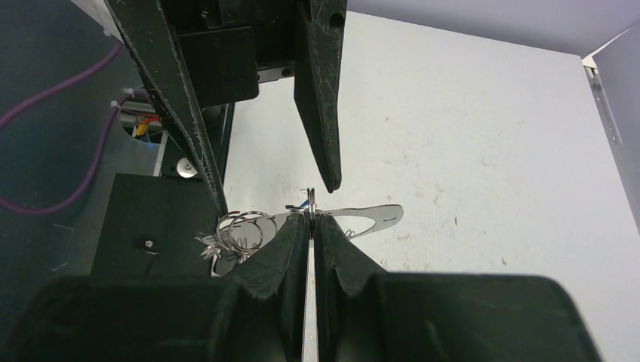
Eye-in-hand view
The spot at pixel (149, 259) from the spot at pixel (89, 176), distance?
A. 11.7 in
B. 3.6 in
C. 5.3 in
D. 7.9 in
C. 5.3 in

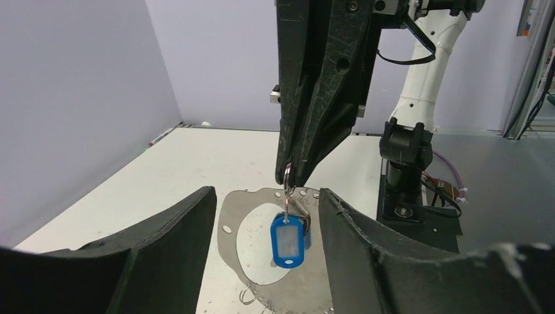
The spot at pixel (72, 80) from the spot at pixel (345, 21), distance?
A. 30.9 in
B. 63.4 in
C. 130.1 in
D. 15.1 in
A. 30.9 in

